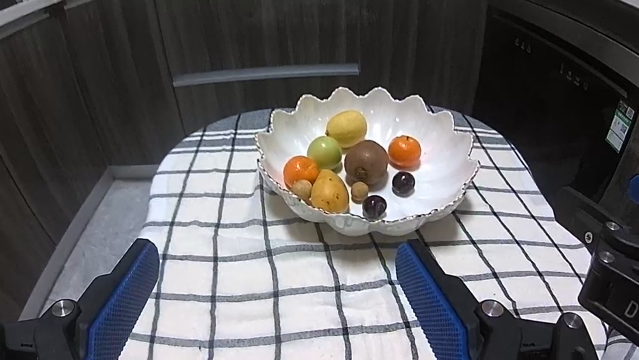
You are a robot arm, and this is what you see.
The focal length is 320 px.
Operator: Any idea how wide the brown kiwi is (millimeters)?
Robot: 55 mm
Operator: What distance separates the checked cloth seen at (276, 352) from the white scalloped bowl seen at (445, 172) (millimeters)?
Robot: 302 mm
